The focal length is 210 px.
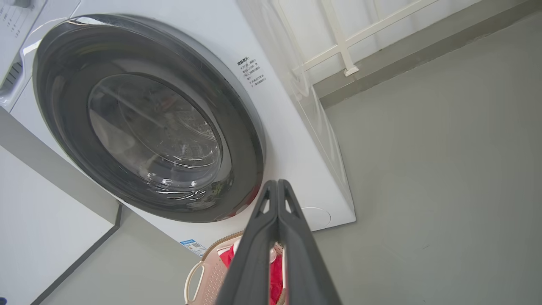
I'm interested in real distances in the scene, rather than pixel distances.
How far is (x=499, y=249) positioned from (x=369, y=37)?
926mm

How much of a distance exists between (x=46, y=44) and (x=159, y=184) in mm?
335

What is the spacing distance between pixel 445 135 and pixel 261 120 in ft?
1.677

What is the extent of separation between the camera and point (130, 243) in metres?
1.109

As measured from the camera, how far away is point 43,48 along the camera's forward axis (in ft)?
0.976

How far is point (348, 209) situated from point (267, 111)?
0.287 meters

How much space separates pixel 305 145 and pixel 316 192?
122 mm

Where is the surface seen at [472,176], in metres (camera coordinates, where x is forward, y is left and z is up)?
(0.422, -0.427, -0.054)

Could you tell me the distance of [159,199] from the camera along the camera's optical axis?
19.88 inches

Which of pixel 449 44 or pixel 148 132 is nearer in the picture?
pixel 148 132

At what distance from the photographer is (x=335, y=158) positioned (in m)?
0.527

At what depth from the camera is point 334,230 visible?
1.707 feet

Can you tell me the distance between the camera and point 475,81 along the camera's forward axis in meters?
0.613

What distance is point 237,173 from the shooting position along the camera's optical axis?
0.405 meters

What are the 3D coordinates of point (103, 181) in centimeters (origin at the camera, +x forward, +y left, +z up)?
(47.5, 39.1, -7.2)

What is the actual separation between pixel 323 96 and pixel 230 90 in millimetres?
742

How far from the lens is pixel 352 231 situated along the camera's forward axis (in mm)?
492

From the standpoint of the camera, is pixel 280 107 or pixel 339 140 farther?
pixel 339 140

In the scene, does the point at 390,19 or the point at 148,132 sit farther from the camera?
the point at 390,19

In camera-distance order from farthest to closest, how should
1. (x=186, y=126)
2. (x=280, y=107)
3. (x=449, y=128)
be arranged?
1. (x=449, y=128)
2. (x=186, y=126)
3. (x=280, y=107)

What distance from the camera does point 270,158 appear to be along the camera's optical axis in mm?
407

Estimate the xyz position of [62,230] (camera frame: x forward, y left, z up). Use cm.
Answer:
(115.7, 122.1, -46.9)

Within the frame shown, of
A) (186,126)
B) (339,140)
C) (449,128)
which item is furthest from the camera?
(339,140)
